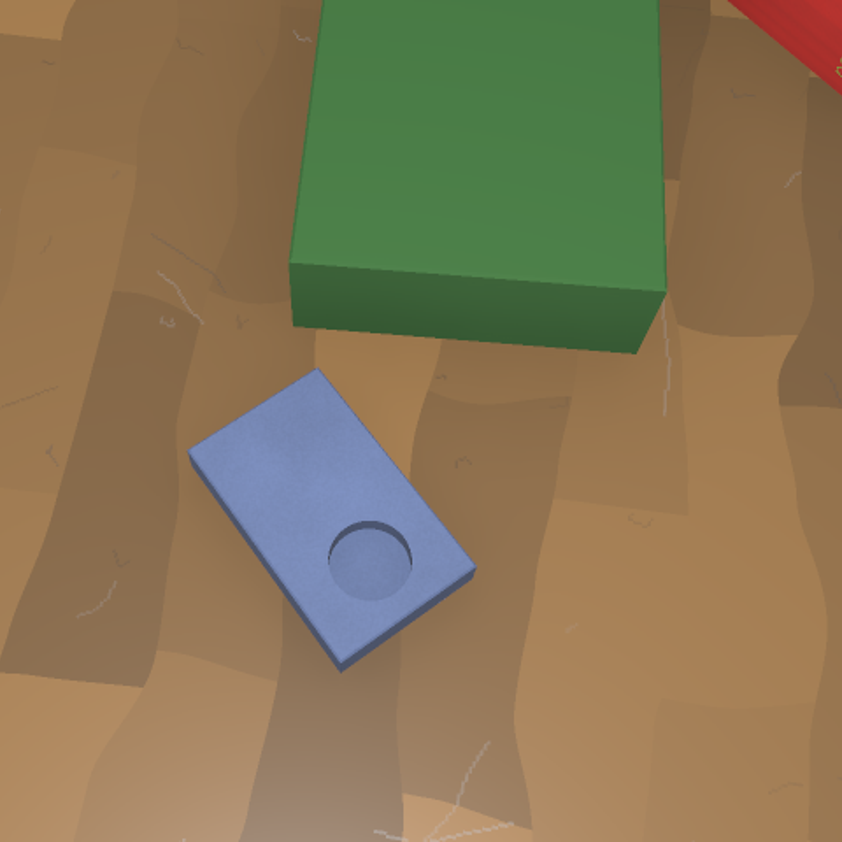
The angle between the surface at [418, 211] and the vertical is 90 deg.
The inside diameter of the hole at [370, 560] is 1.9 cm.
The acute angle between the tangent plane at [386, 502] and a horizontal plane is 0 deg.
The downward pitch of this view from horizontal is 65 deg.
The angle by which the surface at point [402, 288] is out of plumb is 0 deg.
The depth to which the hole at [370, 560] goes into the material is 0.6 cm.
